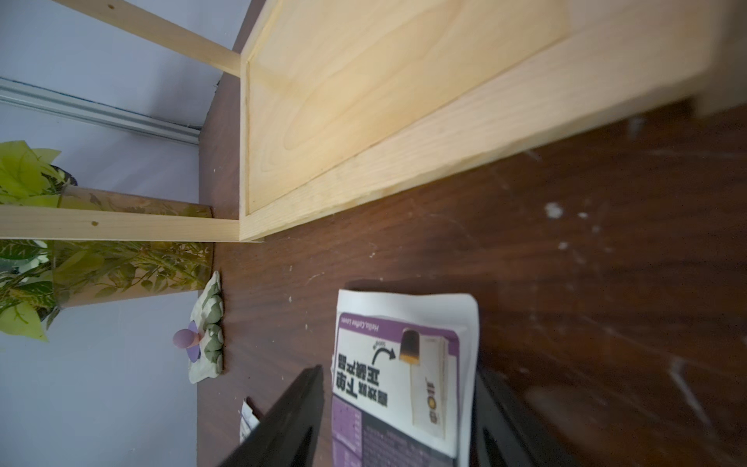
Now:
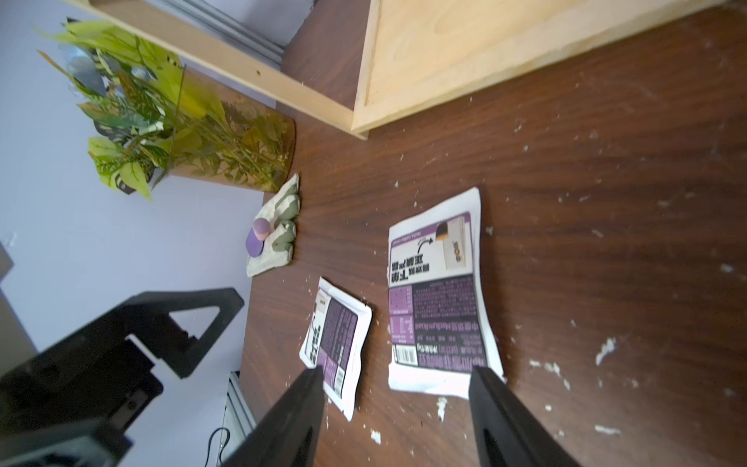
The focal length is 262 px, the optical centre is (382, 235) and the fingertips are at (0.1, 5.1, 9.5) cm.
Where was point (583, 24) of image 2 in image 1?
[380, 171]
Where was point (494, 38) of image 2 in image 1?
[325, 165]
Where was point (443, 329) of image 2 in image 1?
out of view
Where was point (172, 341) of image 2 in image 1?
out of view
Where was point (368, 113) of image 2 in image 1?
[249, 224]
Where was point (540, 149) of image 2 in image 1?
[393, 283]
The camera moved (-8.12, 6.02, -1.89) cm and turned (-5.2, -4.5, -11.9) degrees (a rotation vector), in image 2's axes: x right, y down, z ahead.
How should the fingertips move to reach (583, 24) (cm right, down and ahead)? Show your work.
Match in image 1: (380, 171)
Lens distortion: small
Corrected for the turn = (380, 171) rotated by (5.2, 4.5, 11.9) degrees = (417, 148)
Shift in x = 417 - 583 = -166 px
Pixels from centre = 417 - 382 = 35 px
Depth = (focal length * move right - pixels from centre * move ahead) / shift = (262 * (-8.12) - 35 * (-1.89)) / (-166) = (-2127.44 - (-66.15)) / (-166) = -2061.29 / (-166) = 12.4 cm
Right of the camera ~ 9.5 cm
Down from the camera ~ -9.4 cm
From the fingertips = (right, down, depth) - fingertips = (9.5, -9.4, 12.4) - (0.1, 5.1, 9.5) = (9.4, -14.5, 2.9) cm
Between the fingers? no
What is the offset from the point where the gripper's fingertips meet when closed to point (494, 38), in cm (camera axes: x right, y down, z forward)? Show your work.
Match in image 1: (325, 165)
Lens distortion: small
Corrected for the turn = (325, 165) rotated by (5.2, 4.5, 11.9) degrees = (363, 132)
Shift in x = 363 - 494 = -131 px
Pixels from centre = 363 - 382 = -19 px
Depth = (focal length * move right - pixels from centre * move ahead) / shift = (262 * (-8.12) - (-19) * (-1.89)) / (-131) = (-2127.44 - 35.91) / (-131) = -2163.35 / (-131) = 16.5 cm
Right of the camera ~ 7.1 cm
Down from the camera ~ -11.6 cm
From the fingertips = (right, down, depth) - fingertips = (7.1, -11.6, 16.5) - (0.1, 5.1, 9.5) = (7.0, -16.7, 7.0) cm
Between the fingers? no
